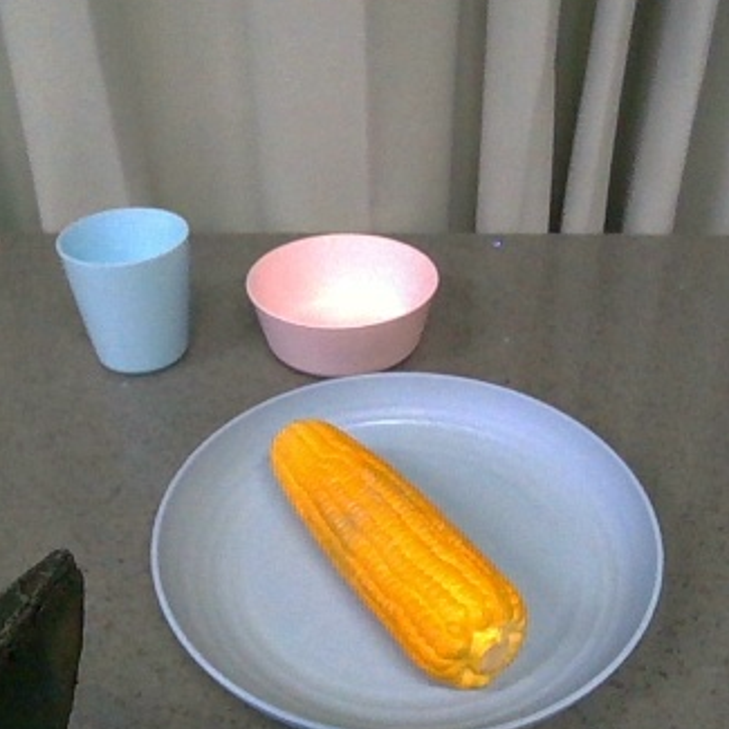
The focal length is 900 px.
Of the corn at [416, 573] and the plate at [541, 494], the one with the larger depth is the plate.
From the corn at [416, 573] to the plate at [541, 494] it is 120 millimetres.
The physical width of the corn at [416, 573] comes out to 49 millimetres.
